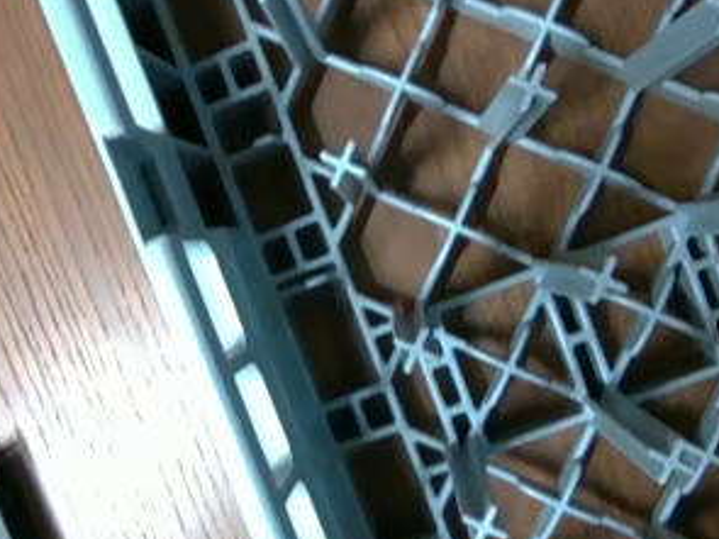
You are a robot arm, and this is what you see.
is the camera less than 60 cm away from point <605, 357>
Yep
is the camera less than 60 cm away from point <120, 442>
Yep
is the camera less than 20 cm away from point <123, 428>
Nope
